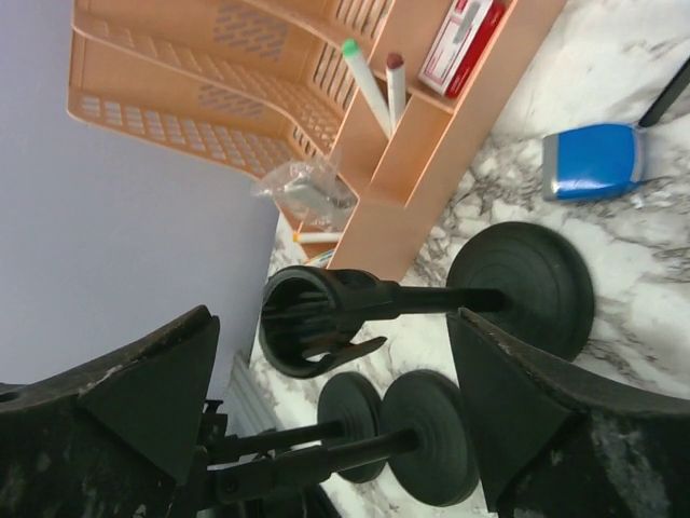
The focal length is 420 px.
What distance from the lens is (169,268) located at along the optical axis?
0.634m

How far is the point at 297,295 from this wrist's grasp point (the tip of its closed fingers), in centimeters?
1.8

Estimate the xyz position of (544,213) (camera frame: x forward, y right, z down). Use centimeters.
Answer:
(29.1, 13.6, -3.4)

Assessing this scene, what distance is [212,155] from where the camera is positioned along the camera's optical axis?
1.521ft

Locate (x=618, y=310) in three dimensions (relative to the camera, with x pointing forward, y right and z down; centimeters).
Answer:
(24.9, 16.1, 2.9)

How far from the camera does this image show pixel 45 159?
511 millimetres

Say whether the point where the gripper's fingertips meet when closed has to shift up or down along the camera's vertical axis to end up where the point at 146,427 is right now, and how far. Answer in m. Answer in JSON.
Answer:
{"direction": "down", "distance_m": 0.019}

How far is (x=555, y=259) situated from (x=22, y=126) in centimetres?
58.1

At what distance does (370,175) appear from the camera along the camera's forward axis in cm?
36.5

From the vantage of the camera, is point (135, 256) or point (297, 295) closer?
point (297, 295)

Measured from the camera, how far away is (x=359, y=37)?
1.533 feet

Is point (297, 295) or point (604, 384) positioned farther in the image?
point (297, 295)

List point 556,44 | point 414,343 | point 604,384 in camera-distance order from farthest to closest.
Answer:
point 414,343 → point 556,44 → point 604,384

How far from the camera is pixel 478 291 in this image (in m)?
0.274

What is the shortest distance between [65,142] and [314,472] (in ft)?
1.614

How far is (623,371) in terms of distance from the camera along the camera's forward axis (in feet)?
0.804

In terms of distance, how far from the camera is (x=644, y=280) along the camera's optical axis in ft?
0.784

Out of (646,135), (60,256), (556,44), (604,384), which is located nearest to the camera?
(604,384)

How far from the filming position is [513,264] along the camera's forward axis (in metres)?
0.291

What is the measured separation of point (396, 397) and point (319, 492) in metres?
0.210

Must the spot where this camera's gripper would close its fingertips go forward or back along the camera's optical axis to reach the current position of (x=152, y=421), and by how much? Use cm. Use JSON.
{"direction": "back", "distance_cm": 4.9}

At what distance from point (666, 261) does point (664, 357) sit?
5.3 cm

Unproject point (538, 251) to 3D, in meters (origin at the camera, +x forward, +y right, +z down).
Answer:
(0.277, 0.125, -0.007)

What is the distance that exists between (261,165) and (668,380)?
1.388 ft

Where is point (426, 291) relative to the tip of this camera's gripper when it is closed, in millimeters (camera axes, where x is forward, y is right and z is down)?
(85, 49, -3)

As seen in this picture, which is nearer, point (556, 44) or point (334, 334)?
point (334, 334)

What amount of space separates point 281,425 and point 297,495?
0.107m
